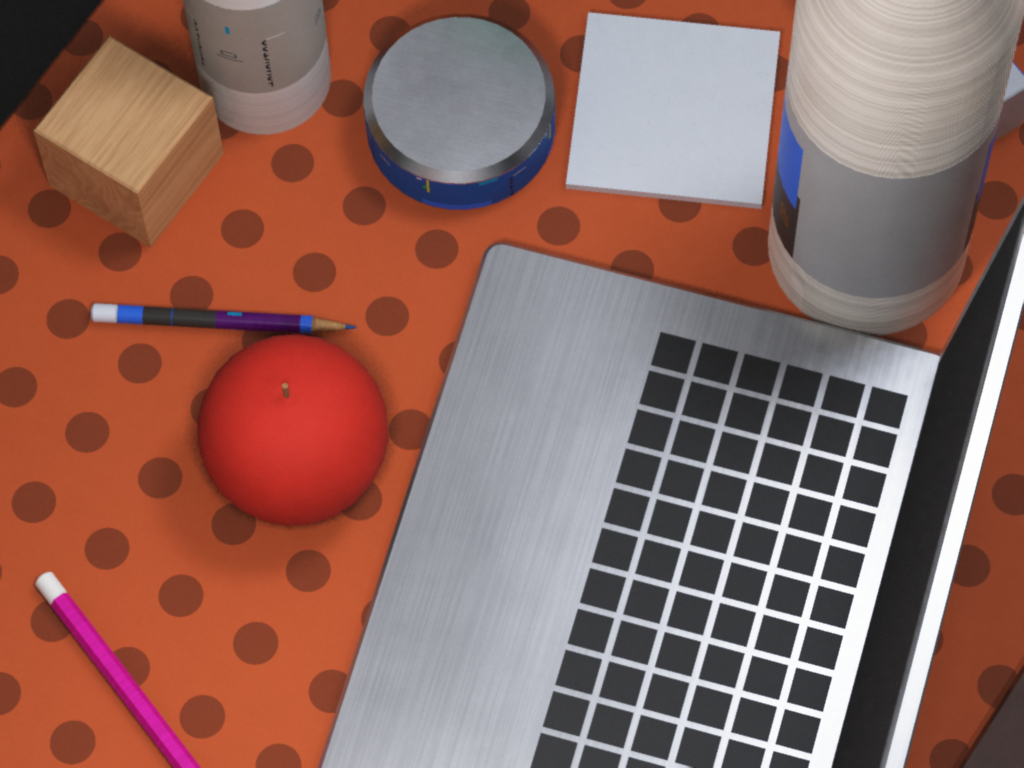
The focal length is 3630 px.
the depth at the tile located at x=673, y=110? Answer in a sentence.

Measured from the camera, the tile located at x=673, y=110 is 163 centimetres away.

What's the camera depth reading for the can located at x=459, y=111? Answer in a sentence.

The distance between the lens and the can located at x=459, y=111 is 160 centimetres.

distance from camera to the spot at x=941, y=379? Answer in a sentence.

The distance from the camera to the spot at x=941, y=379 comes out to 153 centimetres.

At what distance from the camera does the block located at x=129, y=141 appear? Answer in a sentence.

The z-distance from the camera to the block located at x=129, y=141 is 157 centimetres.

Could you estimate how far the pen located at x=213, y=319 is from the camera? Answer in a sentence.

From where the picture was taken, the pen located at x=213, y=319 is about 159 centimetres away.

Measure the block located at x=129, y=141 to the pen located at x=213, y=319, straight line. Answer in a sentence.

Between the block located at x=129, y=141 and the pen located at x=213, y=319, the distance is 9 centimetres.

